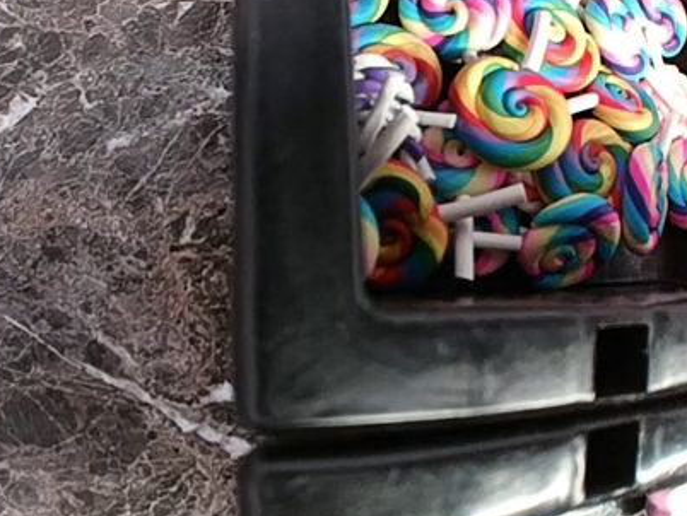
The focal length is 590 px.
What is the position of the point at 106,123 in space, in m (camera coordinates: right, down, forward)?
(-0.083, -0.048, 0.191)

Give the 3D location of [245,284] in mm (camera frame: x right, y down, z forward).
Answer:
(-8, 2, 48)

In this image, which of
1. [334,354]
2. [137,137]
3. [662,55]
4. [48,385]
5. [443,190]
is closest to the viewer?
[334,354]

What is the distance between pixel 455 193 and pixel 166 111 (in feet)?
0.392

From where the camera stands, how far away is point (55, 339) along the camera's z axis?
0.578 ft

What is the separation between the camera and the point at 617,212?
13.5 cm

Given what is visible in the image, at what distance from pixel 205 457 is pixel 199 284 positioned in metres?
0.058

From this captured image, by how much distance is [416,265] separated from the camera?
0.115m

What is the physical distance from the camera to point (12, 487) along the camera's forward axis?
0.164m

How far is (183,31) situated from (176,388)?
13.0 centimetres

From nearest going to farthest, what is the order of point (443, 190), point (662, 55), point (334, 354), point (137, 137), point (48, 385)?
point (334, 354) < point (443, 190) < point (662, 55) < point (48, 385) < point (137, 137)

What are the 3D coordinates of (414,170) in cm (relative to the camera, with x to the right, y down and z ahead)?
(1.4, -1.8, 11.8)

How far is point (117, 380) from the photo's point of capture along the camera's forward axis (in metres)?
0.180

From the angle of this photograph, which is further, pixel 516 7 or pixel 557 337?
pixel 516 7

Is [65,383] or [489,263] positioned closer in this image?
[489,263]

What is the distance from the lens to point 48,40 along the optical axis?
7.48 inches

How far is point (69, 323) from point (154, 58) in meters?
0.100

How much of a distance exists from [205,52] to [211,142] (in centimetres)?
3.6

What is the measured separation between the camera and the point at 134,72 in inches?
7.75

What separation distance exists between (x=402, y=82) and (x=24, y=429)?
15.8 cm

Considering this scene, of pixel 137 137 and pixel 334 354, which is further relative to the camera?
pixel 137 137

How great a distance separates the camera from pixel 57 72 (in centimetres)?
18.9

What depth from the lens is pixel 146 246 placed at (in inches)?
7.44
